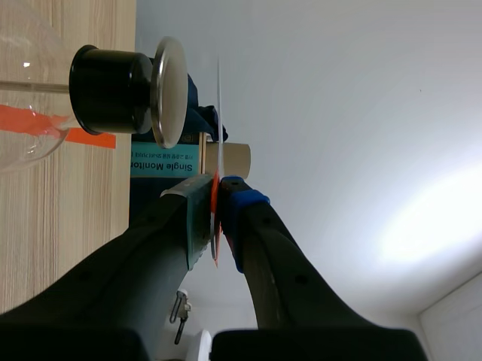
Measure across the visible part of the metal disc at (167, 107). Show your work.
True span ≈ 4.8 cm
Edges: (166, 147), (171, 38)
Apparent span = √((171 − 166)² + (147 − 38)²) = 109 px
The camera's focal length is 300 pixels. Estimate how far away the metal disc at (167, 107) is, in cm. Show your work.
Distance from the camera = focal length × true span / apparent span = 300 × 4.8 / 109 = 13.2 cm
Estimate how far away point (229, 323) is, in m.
2.447
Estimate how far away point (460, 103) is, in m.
1.058
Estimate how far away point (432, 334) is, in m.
2.287
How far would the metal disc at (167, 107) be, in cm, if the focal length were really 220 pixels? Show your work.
Distance from the camera = focal length × true span / apparent span = 220 × 4.8 / 109 = 9.7 cm
